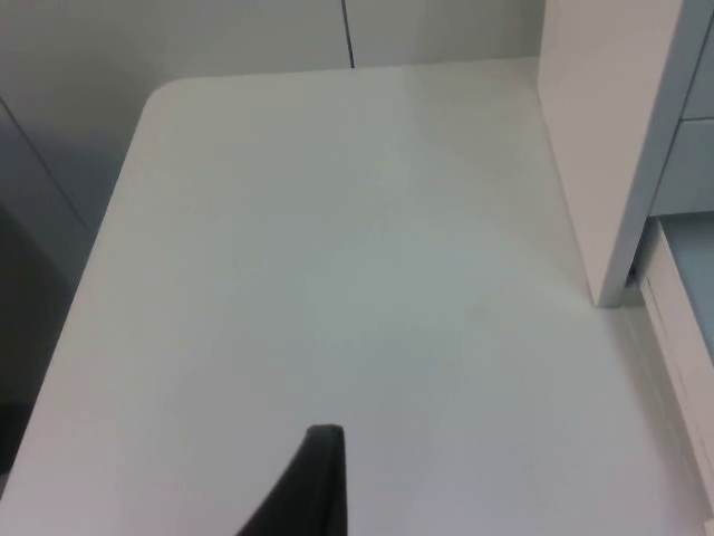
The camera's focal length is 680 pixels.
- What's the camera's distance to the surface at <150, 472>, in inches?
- Around 18.0 inches.
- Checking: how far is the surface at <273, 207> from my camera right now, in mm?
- I'd say 594 millimeters.
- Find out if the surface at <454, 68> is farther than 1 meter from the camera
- No
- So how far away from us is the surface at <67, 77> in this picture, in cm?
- Roughly 71.2 centimeters.
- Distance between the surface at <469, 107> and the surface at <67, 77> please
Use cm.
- Looks like 41.2 centimeters.
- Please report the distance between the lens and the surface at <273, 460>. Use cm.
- Its depth is about 45.3 centimeters.
